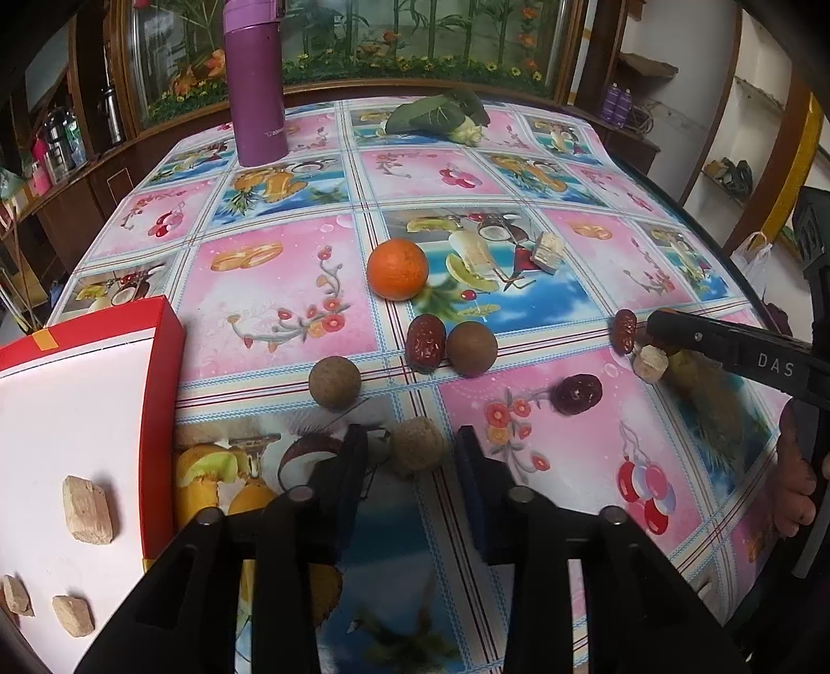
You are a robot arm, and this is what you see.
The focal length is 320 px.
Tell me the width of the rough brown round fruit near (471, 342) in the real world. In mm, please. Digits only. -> 23
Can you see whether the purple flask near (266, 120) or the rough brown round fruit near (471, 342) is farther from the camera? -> purple flask
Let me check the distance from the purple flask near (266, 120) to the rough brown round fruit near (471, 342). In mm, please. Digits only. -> 333
